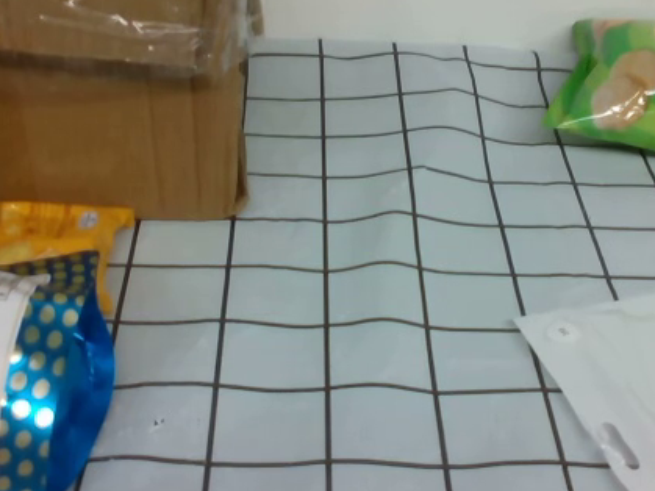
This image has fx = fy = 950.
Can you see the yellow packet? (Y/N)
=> Y.
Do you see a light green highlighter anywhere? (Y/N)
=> N.
